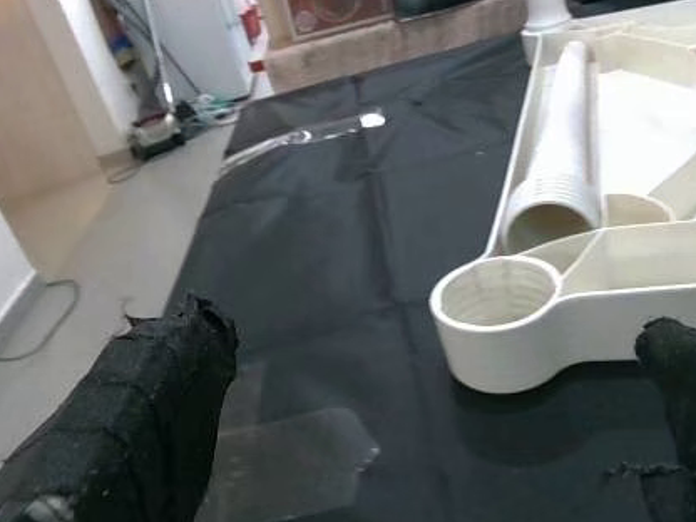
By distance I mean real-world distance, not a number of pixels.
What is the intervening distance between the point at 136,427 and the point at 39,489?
0.040 feet

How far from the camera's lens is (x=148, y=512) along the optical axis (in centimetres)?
7.7

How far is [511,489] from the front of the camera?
0.247 m

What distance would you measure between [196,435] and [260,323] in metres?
0.310

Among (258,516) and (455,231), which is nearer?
(258,516)

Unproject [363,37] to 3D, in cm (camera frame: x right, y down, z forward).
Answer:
(2.8, -38.6, 116.2)

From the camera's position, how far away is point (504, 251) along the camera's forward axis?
34.1cm

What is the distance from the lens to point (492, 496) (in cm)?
24.7

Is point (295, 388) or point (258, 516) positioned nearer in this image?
point (258, 516)

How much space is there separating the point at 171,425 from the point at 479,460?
7.97 inches

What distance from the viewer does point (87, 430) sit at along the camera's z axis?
0.072 metres

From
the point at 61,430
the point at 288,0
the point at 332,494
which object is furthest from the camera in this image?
the point at 288,0

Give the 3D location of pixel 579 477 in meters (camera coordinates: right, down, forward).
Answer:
(0.084, 0.078, 0.242)

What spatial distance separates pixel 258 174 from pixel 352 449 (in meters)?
0.387

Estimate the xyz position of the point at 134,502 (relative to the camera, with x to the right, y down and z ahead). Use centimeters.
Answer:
(-2.2, 2.5, 7.3)

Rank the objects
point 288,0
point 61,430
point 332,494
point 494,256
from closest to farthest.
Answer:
point 61,430 < point 332,494 < point 494,256 < point 288,0

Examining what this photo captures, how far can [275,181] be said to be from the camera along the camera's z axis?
606 mm

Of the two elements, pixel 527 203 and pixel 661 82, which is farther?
pixel 661 82

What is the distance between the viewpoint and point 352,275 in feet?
1.377

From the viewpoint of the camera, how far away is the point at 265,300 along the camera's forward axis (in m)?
0.422

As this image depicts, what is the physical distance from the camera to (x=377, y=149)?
0.605 meters

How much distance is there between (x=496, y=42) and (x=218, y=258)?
509mm
